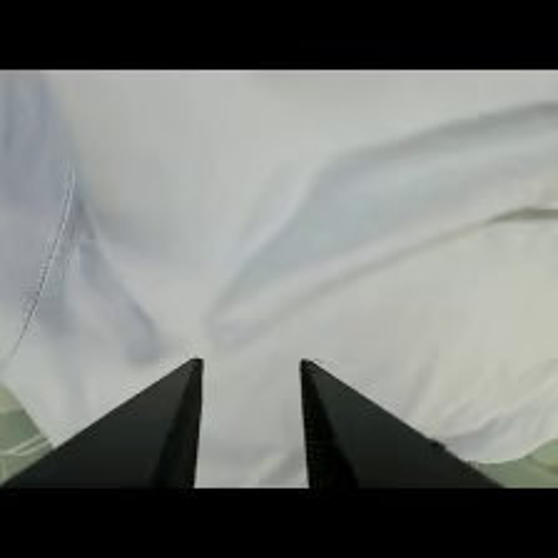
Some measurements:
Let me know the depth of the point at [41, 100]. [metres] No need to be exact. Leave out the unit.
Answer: 0.18
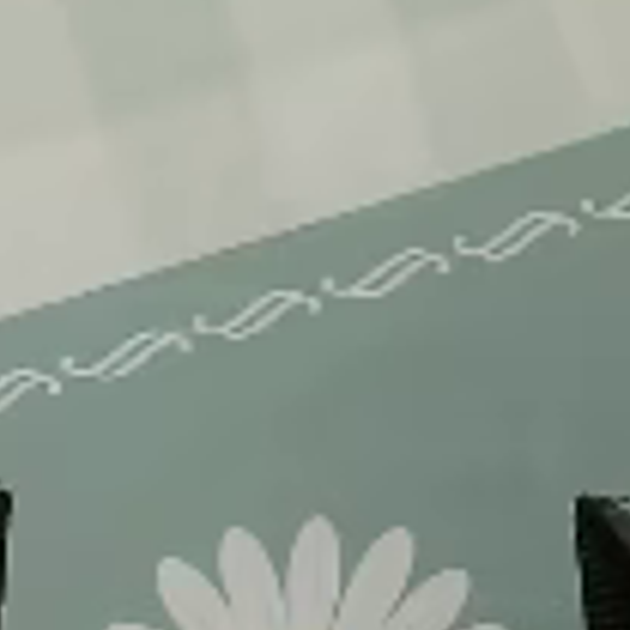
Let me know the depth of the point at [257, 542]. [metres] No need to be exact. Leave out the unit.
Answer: 0.38
